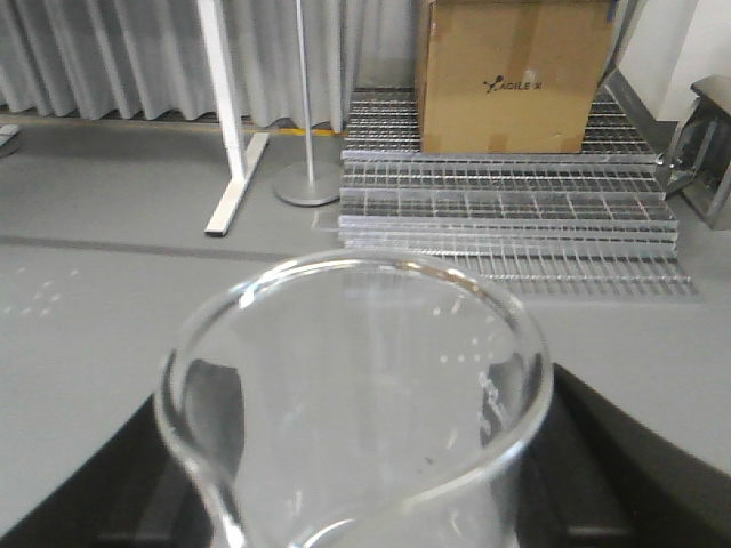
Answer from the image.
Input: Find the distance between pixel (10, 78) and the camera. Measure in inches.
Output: 93.8 inches
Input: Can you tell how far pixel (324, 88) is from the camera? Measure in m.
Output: 2.294 metres
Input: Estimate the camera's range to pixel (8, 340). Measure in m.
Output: 1.475 metres
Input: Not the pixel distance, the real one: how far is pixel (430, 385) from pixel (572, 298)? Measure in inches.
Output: 61.3 inches
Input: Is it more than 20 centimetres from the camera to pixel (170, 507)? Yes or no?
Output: No
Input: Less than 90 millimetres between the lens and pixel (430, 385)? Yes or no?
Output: No
